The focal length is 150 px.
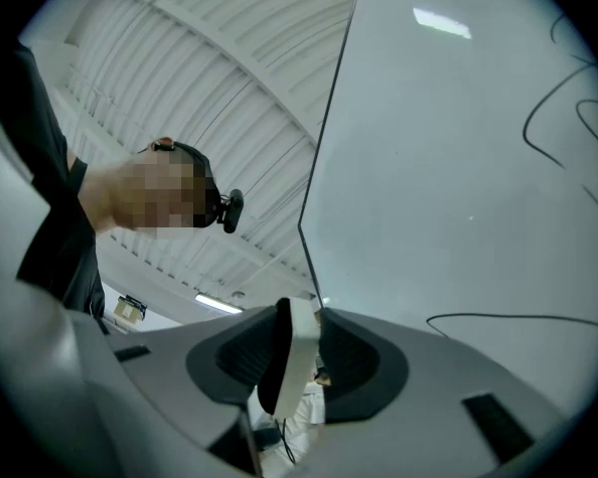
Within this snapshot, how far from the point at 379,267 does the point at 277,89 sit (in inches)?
60.37

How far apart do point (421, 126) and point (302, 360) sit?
0.231 meters

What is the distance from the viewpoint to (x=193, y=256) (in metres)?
2.059

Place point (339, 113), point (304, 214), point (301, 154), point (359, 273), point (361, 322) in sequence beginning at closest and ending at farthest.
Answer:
point (361, 322) < point (359, 273) < point (339, 113) < point (304, 214) < point (301, 154)

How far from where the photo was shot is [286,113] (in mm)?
1209

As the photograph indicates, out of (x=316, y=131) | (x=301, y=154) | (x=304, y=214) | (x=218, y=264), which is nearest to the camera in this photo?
(x=304, y=214)

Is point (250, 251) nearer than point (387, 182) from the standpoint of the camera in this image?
No

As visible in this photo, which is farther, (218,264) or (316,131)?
(218,264)

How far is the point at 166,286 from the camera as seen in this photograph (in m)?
2.149

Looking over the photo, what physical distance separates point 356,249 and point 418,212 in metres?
0.105

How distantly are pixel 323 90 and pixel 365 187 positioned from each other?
1.685m

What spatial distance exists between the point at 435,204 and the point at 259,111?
5.526 feet

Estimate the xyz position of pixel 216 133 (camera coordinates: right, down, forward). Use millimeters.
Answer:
(-830, -1052, 1211)

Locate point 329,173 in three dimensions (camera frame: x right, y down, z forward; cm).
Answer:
(6.9, -14.7, 31.8)

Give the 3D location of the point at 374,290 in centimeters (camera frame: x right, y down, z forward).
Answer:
(9.1, 6.4, 17.1)

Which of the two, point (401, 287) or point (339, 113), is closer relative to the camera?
point (401, 287)

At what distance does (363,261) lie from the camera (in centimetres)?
19.5

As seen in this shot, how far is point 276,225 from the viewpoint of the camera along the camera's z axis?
1.994 meters

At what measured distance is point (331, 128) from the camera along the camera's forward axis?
0.311 meters

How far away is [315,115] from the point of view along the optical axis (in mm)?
1262

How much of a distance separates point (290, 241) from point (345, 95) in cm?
200.0

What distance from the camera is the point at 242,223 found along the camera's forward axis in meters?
1.894

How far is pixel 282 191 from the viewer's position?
172.0 cm
